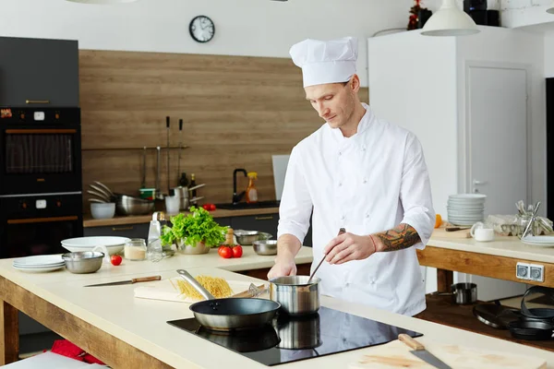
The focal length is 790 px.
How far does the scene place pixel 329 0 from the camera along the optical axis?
8.08 metres

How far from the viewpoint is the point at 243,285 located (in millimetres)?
3039

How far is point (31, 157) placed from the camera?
19.8 ft

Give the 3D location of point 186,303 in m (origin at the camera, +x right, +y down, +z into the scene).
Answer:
(-0.33, 0.43, 2.86)

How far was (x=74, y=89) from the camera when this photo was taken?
617 centimetres

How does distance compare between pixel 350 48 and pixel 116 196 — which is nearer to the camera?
pixel 350 48

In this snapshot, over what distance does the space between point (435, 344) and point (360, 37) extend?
6503 mm

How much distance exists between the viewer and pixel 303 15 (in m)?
7.93

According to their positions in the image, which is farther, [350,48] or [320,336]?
[350,48]

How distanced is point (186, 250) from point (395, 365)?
2.40 meters

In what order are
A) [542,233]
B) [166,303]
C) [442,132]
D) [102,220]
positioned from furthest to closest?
[442,132] > [102,220] > [542,233] > [166,303]

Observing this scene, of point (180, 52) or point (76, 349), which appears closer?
point (76, 349)

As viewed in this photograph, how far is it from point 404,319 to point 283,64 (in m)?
5.58

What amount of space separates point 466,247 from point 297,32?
381cm

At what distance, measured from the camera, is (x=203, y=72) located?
740 cm

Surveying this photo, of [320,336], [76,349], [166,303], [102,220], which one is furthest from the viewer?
[102,220]

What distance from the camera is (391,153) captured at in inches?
123

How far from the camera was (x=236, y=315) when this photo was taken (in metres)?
2.30

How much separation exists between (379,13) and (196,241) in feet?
16.3

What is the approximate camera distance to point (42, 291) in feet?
10.7

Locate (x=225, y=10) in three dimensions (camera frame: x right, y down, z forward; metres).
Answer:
(-0.48, -1.64, 7.44)

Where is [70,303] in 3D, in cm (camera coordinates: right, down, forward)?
(-77, 45, 296)

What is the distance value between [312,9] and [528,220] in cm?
391
